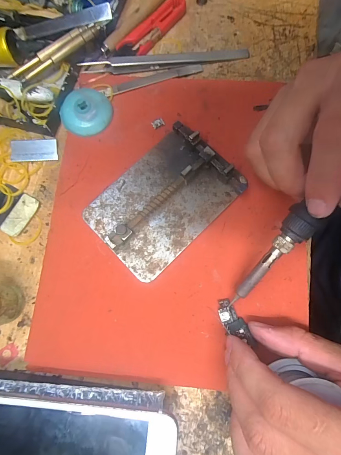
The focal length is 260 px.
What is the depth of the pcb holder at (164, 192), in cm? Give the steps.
Edges: (113, 251), (215, 150)
True size parallel to the image plane ≈ 11.3 cm
Size in pixels = √((215 - 113)² + (251 - 150)²) = 144 px
Distance from the camera = focal length × true size / size in pixels = 260 × 11.3 / 144 = 20.4 cm
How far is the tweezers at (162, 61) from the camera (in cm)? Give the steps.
Edges: (81, 67), (250, 56)
True size parallel to the image plane ≈ 15.6 cm
Size in pixels = √((250 - 81)² + (67 - 56)²) = 169 px
Distance from the camera = focal length × true size / size in pixels = 260 × 15.6 / 169 = 24.0 cm
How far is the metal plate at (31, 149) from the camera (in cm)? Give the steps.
Edges: (10, 151), (57, 149)
True size parallel to the image plane ≈ 4.1 cm
Size in pixels = √((57 - 10)² + (151 - 149)²) = 47 px
Distance from the camera = focal length × true size / size in pixels = 260 × 4.1 / 47 = 22.7 cm
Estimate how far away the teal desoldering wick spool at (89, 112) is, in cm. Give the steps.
Edges: (59, 112), (113, 112)
True size parallel to the image plane ≈ 4.7 cm
Size in pixels = 113 - 59 = 54 px
Distance from the camera = focal length × true size / size in pixels = 260 × 4.7 / 54 = 22.6 cm
